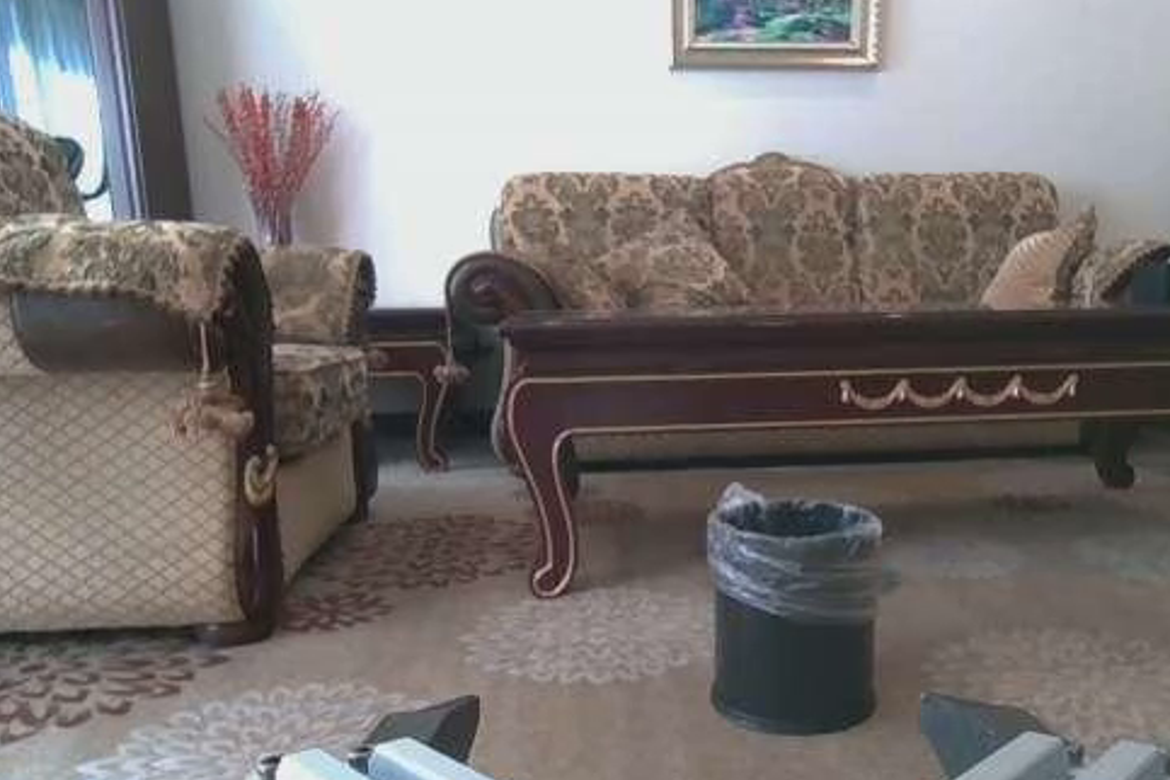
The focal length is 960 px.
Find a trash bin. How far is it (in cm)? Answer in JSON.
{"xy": [798, 565], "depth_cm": 117.4}
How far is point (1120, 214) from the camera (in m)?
3.805
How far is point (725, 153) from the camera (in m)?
3.648
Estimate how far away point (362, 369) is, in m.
2.017
